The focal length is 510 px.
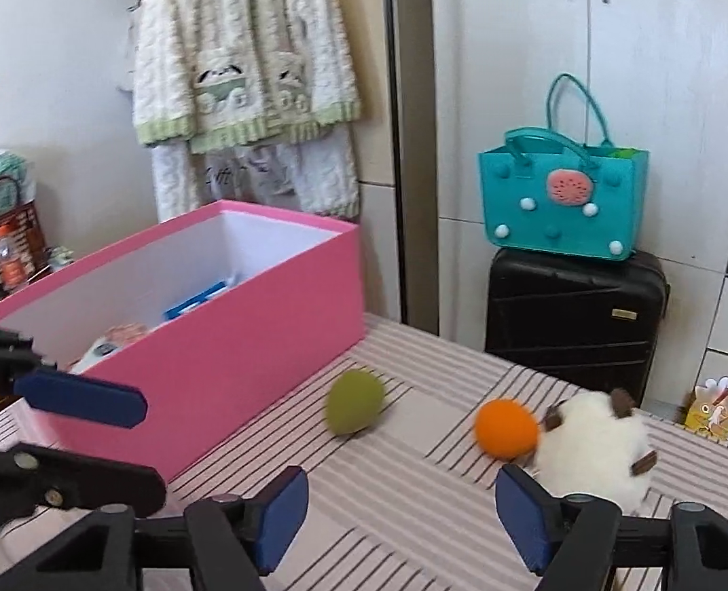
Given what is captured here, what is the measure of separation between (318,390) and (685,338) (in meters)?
0.94

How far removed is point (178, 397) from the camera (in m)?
0.31

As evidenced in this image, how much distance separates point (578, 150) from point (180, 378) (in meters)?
0.69

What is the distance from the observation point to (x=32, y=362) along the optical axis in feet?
0.56

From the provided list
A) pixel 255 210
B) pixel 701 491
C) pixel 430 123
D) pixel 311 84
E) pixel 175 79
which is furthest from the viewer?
pixel 430 123

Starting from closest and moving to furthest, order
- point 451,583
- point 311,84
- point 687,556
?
1. point 687,556
2. point 451,583
3. point 311,84

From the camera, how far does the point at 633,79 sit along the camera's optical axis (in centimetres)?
82.6

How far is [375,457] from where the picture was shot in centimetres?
32.8

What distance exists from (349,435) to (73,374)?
0.21 metres

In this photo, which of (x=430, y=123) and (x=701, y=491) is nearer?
(x=701, y=491)

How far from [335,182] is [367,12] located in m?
0.48

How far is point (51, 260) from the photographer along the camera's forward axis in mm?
1148

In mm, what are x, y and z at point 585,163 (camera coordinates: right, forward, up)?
(371, 791, 236)

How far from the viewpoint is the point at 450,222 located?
3.900ft

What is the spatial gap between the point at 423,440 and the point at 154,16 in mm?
1003

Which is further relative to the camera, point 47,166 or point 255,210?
point 47,166

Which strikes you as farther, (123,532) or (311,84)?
(311,84)

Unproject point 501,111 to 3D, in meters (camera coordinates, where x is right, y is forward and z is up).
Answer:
(0.284, 1.008, 0.401)

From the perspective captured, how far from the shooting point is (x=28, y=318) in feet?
1.25

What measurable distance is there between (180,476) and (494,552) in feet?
0.70

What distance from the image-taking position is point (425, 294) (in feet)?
4.56

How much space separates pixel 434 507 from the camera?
0.28 metres

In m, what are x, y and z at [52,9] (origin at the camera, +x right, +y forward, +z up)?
(-0.919, 1.106, 0.875)
